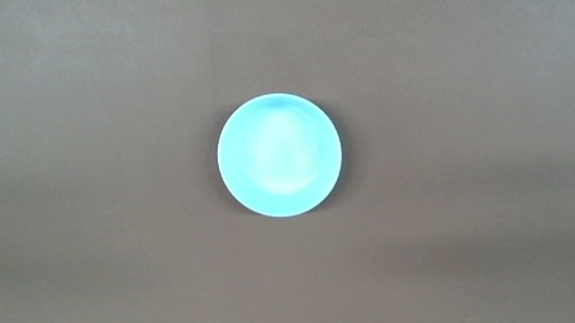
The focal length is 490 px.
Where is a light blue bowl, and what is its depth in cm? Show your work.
Pixel: (280, 143)
Edge pixels: (218, 155), (341, 155)
Size in the image = 341 - 218 = 123 px
Physical size: about 12.3 cm
Distance from the camera = focal length * physical size / size in the image = 490 * 12.3 / 123 = 49.0 cm
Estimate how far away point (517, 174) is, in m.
0.52
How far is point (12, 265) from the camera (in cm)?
55.5
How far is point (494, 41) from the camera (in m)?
0.48
